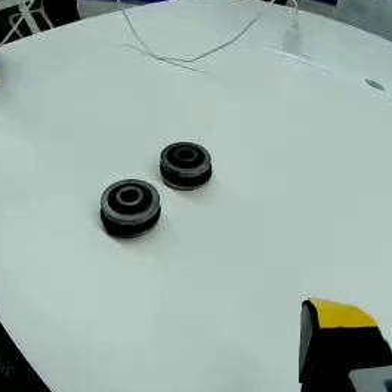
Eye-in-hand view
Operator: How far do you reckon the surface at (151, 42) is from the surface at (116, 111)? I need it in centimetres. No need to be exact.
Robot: Roughly 28 centimetres.
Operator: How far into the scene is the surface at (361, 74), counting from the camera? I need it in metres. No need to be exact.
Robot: The surface at (361, 74) sits about 0.51 metres away.
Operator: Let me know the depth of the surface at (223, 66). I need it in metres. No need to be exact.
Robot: It's roughly 0.46 metres from the lens.
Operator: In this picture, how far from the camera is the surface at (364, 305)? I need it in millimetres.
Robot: Estimated at 186 millimetres.
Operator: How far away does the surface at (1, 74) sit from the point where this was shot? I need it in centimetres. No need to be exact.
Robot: 42 centimetres, roughly.
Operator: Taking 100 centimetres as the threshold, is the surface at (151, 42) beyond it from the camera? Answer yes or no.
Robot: no
